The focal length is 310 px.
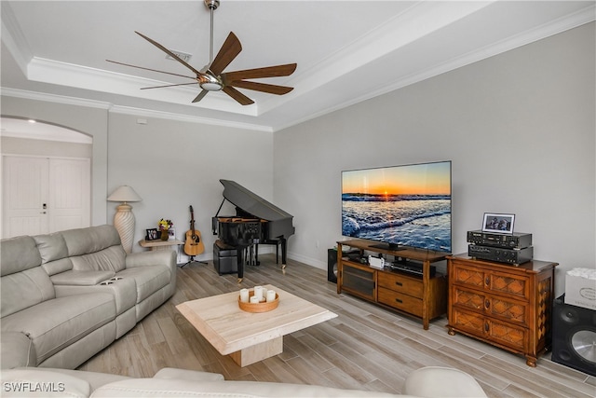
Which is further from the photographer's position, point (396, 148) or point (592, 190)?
point (396, 148)

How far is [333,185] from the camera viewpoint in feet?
17.1

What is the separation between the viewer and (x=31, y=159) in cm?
674

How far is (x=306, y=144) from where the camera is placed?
19.2ft

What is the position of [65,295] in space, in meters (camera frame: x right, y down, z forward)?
(-2.09, 0.87, 2.77)

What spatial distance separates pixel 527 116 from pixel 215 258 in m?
4.64

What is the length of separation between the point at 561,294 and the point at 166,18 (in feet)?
14.7

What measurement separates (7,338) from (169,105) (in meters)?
4.27

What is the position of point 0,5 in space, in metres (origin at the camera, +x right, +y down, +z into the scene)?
(-2.71, -1.76, 2.80)

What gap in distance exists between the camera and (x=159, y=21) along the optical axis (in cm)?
314

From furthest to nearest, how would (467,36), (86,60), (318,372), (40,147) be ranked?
(40,147) → (86,60) → (467,36) → (318,372)

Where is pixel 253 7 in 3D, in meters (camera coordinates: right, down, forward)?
(-0.42, -1.79, 2.90)

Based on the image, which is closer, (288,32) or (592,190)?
(592,190)

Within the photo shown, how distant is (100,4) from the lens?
2848 millimetres

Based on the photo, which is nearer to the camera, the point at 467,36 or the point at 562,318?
the point at 562,318

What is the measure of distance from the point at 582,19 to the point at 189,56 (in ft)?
13.0

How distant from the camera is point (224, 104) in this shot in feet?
18.4

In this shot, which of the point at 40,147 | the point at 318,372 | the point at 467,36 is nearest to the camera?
the point at 318,372

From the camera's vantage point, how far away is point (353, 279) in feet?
12.8

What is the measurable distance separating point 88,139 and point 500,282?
27.6ft

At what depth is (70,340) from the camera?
89.2 inches

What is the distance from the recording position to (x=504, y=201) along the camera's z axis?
3045mm

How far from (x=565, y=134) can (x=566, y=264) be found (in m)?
1.11
